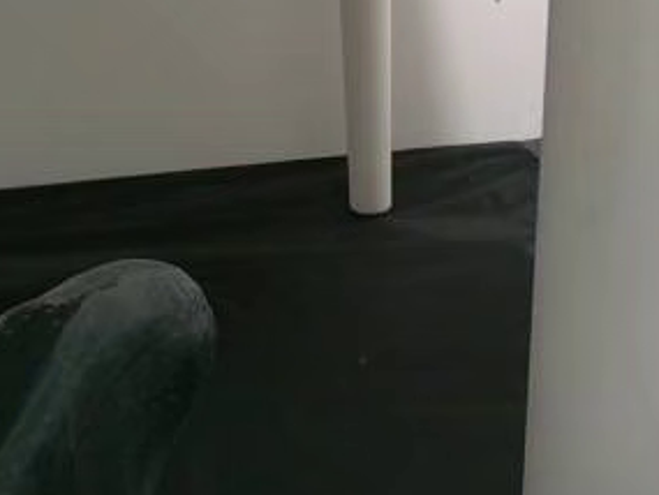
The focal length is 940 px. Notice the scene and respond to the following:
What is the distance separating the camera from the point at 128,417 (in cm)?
7.9

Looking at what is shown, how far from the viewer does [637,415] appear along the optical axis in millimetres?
67

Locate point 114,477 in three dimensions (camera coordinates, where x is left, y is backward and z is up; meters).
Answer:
(0.017, -0.075, -0.018)

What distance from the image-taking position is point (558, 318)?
7.0cm

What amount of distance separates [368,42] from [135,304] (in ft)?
1.67

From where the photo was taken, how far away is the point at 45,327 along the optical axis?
77 millimetres

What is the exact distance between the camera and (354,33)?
1.887ft

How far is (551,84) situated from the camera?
6.7cm

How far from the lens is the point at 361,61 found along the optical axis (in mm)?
581

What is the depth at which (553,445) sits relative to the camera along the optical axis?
7.3 cm

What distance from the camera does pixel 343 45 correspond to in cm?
58.7

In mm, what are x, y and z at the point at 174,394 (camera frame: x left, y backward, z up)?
(14, -88, -13)

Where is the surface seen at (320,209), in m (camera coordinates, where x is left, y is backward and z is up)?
(0.005, -0.616, 0.026)
